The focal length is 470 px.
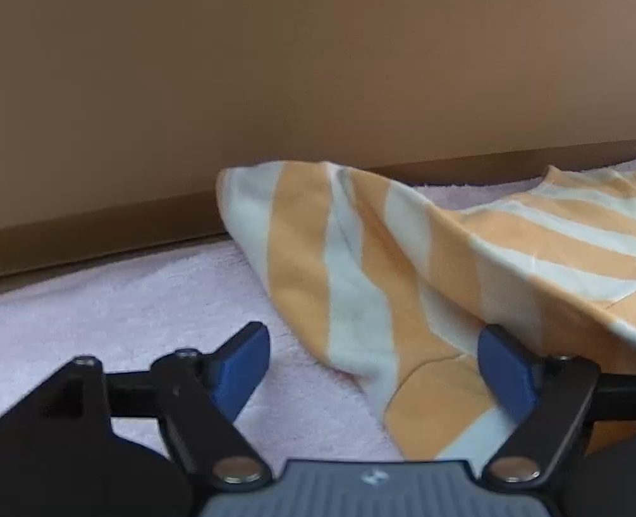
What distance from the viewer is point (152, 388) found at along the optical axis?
0.303 ft

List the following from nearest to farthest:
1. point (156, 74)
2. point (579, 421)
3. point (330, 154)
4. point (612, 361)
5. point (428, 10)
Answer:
point (579, 421)
point (612, 361)
point (156, 74)
point (428, 10)
point (330, 154)

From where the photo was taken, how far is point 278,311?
0.598 ft

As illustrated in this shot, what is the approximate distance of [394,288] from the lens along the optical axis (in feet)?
0.570

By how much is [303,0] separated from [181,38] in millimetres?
52

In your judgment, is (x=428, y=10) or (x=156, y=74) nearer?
(x=156, y=74)

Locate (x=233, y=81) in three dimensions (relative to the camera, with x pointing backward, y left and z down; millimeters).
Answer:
(-188, 37, -74)

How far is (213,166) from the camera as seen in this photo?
214 millimetres

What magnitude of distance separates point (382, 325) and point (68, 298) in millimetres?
134

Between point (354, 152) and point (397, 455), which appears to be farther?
point (354, 152)

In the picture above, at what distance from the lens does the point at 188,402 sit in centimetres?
8.7

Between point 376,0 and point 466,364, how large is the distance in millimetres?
154

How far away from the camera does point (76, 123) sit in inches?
6.74

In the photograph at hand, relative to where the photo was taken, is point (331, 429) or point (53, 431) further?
point (331, 429)

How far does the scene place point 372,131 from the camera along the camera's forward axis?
0.763ft

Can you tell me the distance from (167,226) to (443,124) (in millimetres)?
157

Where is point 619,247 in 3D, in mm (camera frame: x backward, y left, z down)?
(-220, -163, -4)

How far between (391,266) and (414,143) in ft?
0.327

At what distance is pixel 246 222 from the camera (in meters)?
0.196

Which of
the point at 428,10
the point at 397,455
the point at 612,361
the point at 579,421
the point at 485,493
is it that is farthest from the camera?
the point at 428,10

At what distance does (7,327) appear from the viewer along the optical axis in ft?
0.558

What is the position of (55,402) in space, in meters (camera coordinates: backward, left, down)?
(-0.077, 0.050, 0.028)

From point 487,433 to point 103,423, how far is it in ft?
0.341
